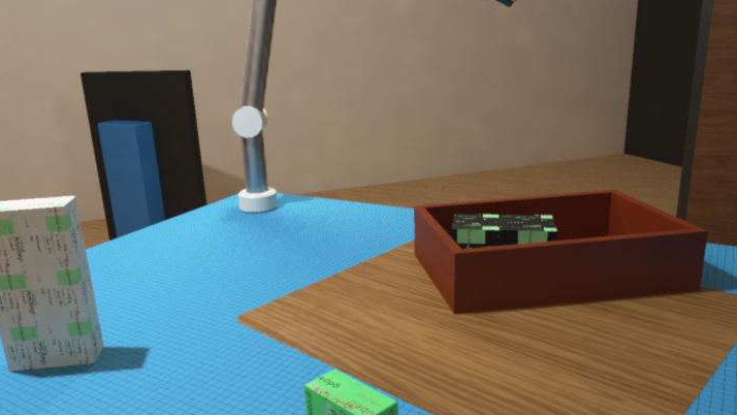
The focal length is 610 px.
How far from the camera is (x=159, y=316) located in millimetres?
729

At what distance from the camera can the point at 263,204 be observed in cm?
114.0

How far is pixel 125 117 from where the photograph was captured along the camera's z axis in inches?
93.85

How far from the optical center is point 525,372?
0.59m

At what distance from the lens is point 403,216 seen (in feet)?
3.58

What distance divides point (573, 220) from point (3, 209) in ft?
2.40

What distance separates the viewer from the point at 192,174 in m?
2.28

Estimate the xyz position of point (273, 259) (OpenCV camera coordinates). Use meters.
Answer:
(-0.143, 0.078, 0.904)

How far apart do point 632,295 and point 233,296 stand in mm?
486

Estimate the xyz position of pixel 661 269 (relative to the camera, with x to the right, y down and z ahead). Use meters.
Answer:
(0.341, 0.074, 0.737)

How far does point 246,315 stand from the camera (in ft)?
2.38

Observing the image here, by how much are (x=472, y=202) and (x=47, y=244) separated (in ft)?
1.81

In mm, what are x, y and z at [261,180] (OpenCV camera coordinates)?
(-201, -51, 1143)

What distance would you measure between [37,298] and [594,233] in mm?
742

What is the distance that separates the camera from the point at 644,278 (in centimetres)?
73.6

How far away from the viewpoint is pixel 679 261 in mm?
738

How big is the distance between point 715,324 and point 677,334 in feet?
0.17
